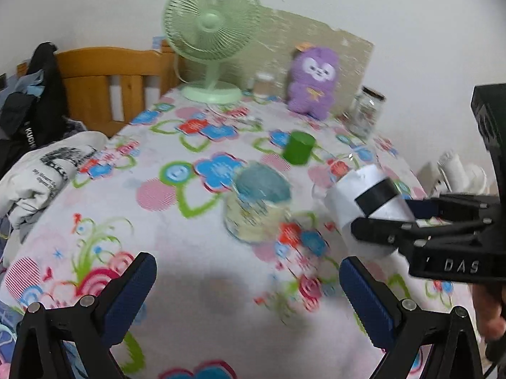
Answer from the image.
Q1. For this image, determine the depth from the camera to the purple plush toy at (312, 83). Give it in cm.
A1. Estimated at 53 cm.

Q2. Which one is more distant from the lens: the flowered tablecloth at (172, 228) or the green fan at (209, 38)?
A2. That would be the green fan.

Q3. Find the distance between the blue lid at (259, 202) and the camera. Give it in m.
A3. Roughly 0.20 m from the viewpoint.

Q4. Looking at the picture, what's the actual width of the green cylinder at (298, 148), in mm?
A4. Probably around 46 mm.

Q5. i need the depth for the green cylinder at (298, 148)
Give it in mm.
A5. It's about 364 mm away.

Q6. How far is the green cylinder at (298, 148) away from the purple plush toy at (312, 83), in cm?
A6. I get 29 cm.

